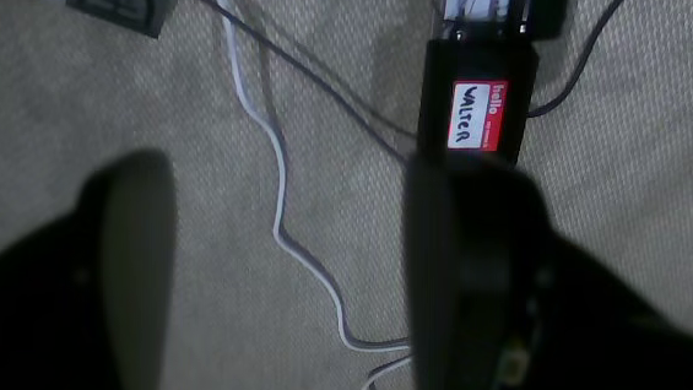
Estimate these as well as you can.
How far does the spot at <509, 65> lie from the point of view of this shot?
0.617 m
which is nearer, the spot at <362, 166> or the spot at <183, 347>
the spot at <362, 166>
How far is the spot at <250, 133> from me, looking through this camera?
0.768 m
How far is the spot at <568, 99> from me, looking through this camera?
0.757 m
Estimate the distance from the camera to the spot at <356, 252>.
0.864 m
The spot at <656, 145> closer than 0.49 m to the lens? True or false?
false
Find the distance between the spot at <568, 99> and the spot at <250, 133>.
0.356 m
